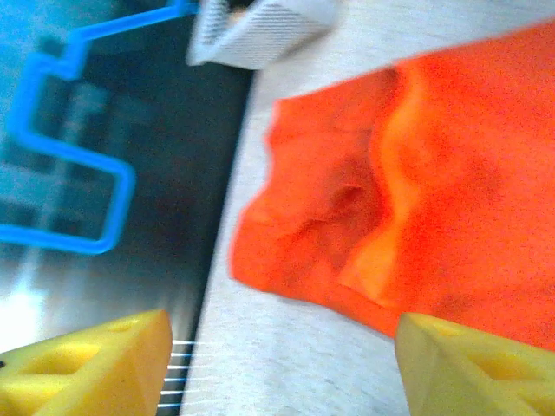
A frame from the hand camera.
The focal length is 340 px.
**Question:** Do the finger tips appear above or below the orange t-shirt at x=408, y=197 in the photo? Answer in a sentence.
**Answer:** In the photo, the finger tips are below the orange t-shirt at x=408, y=197.

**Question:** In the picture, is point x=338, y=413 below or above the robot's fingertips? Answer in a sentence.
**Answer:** In the picture, point x=338, y=413 is below the robot's fingertips.

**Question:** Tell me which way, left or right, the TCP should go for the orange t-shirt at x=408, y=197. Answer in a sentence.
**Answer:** Relative to the end effector, the orange t-shirt at x=408, y=197 falls on the right.

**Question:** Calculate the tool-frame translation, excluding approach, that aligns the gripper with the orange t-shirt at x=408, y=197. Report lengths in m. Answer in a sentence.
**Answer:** The in-plane displacement from the gripper axis to the orange t-shirt at x=408, y=197 amounts to 0.093 metres to the right and 0.034 metres down.

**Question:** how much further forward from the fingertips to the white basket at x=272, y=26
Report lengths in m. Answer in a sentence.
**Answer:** The approach-axis offset between the TCP and the white basket at x=272, y=26 is 0.402 metres.

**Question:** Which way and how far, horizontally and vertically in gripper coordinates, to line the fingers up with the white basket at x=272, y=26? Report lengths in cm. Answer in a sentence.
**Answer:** The alignment correction needed for the white basket at x=272, y=26 in the tool frame is 1.5 centimetres to the left and 8.4 centimetres up.

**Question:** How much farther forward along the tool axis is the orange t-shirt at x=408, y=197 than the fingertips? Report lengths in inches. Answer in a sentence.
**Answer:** Depth-wise, along the approach, the orange t-shirt at x=408, y=197 lies in front of the fingers by 6.3 inches.

